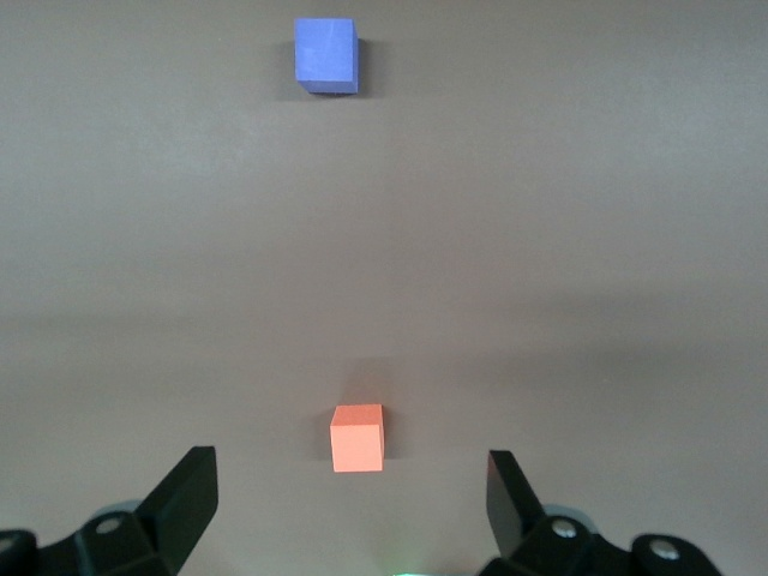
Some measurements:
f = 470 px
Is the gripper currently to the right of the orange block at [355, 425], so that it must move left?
Yes.
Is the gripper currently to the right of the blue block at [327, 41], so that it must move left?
Yes.
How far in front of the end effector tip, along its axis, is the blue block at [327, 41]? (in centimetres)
34.7
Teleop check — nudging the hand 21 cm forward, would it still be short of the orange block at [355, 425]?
Yes.
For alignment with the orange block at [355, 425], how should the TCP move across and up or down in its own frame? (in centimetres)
2.4 left; 15.2 down
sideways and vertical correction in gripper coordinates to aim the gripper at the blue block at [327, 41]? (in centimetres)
4.8 left; 27.8 up
